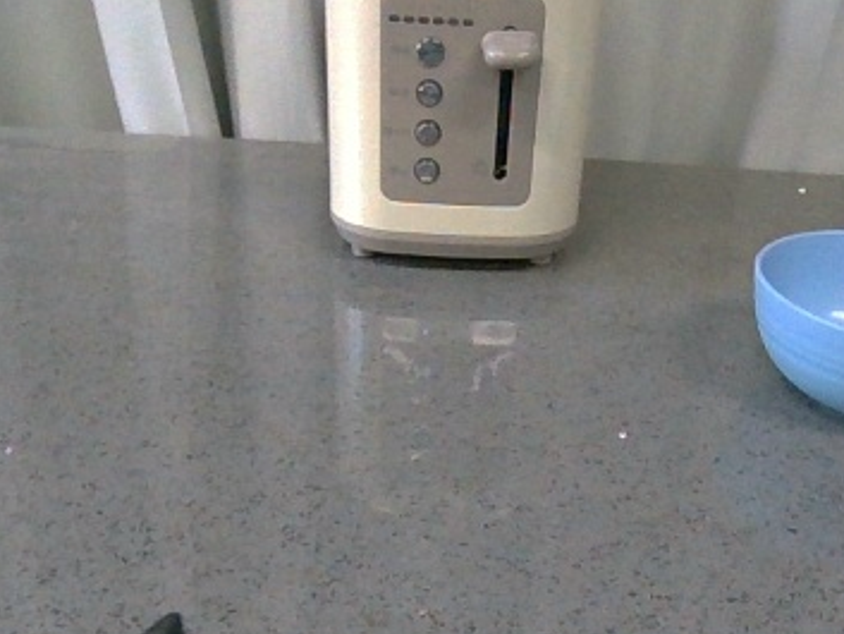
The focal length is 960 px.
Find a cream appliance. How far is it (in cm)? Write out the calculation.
Pixel: (462, 3)
Edge pixels: (329, 73), (589, 84)
Apparent size = sqrt((589 - 329)**2 + (84 - 73)**2) = 260 px
Actual size ~ 14.1 cm
Depth = focal length * actual size / apparent size = 960 * 14.1 / 260 = 52.1 cm
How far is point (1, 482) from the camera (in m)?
0.373
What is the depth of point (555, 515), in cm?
36.8
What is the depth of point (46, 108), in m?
0.825
